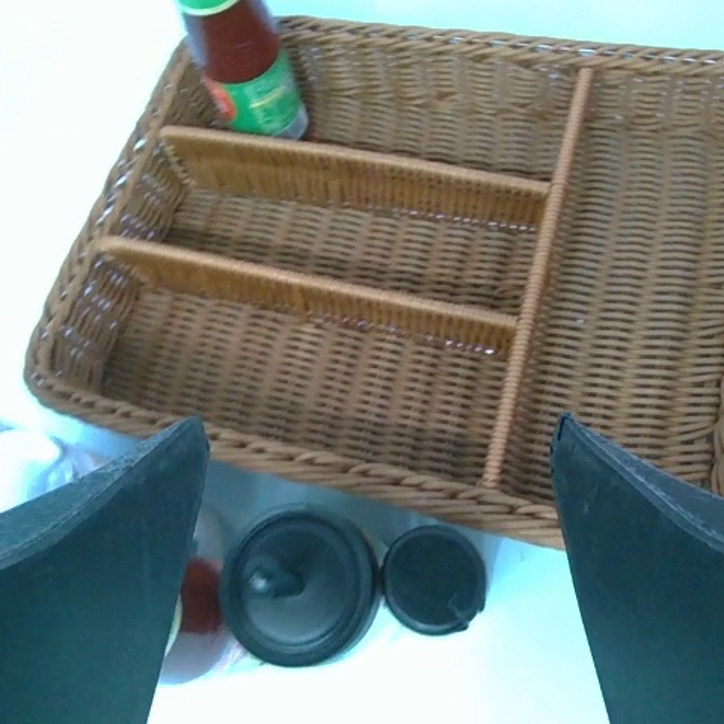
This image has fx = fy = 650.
The approach-axis offset between the TCP and the black-capped bottle at <303, 585> is 0.8cm.
In this image, the black-capped bottle at <303, 585> sits on the gripper's left.
